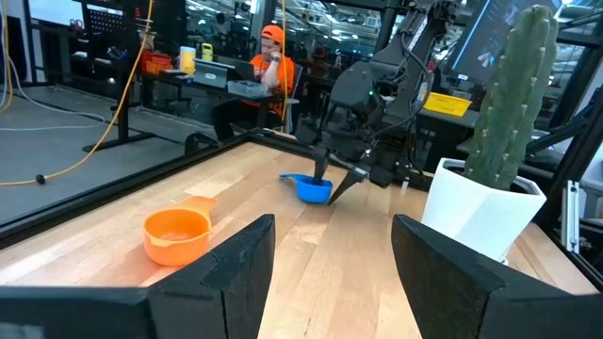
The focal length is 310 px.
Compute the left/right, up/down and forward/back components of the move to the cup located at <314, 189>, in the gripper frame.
0.006m to the right, then 0.155m down, then 0.396m forward.
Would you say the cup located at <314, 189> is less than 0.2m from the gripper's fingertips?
Nope.
